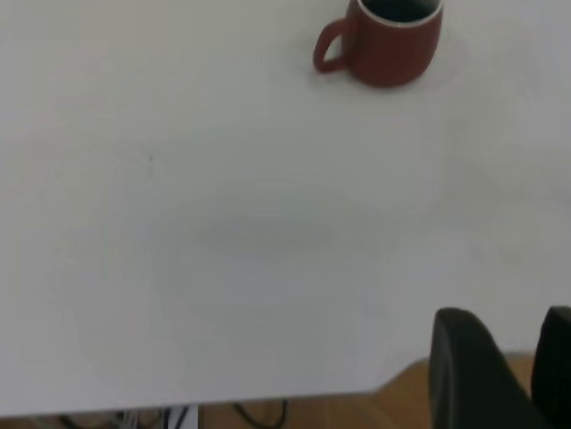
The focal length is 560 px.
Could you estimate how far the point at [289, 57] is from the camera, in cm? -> about 59.1cm
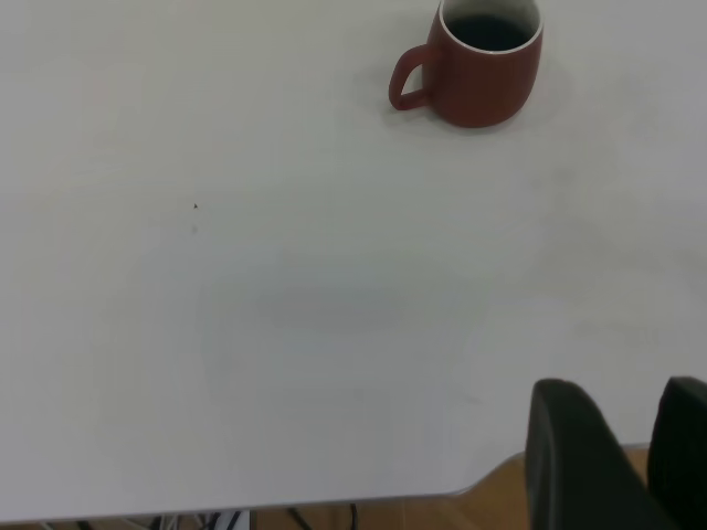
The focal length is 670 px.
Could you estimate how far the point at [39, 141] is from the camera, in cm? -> about 57.0cm
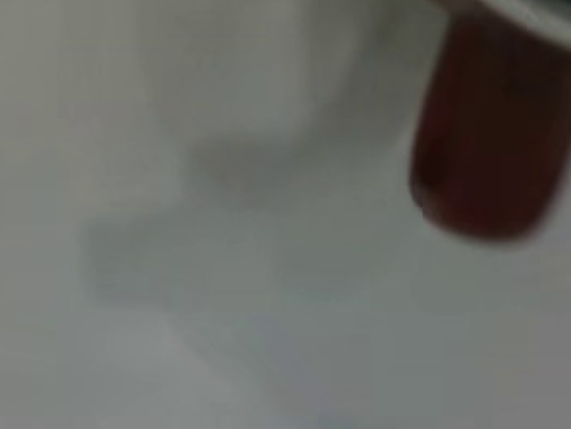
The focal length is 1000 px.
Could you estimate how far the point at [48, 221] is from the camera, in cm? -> about 24.6cm
